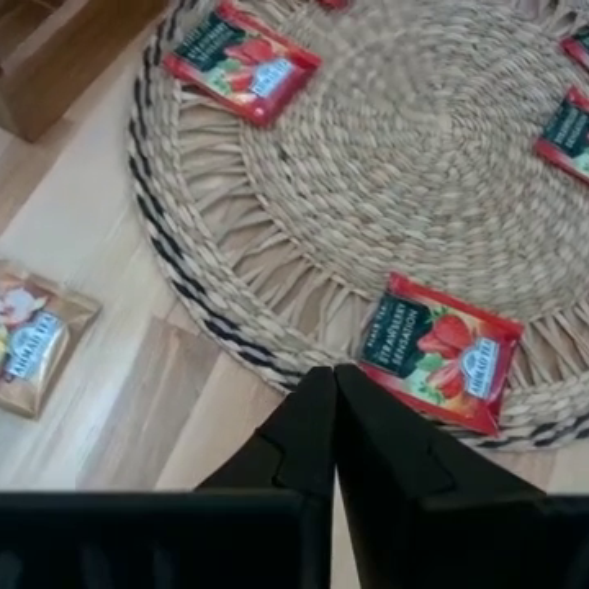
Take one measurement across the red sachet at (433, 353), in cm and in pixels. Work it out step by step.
Physical size ~ 7.3 cm
Edge pixels: (367, 326), (504, 383)
Size in the image = sqrt((504 - 367)**2 + (383 - 326)**2) = 148 px
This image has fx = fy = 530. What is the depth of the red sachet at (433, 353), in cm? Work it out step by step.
Depth = focal length * physical size / size in the image = 530 * 7.3 / 148 = 26.1 cm
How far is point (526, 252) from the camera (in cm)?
30.4
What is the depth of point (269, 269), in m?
0.284
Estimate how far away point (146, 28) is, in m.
0.330
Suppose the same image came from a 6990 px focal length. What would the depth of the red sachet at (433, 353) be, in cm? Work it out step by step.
Depth = focal length * physical size / size in the image = 6990 * 7.3 / 148 = 344.8 cm
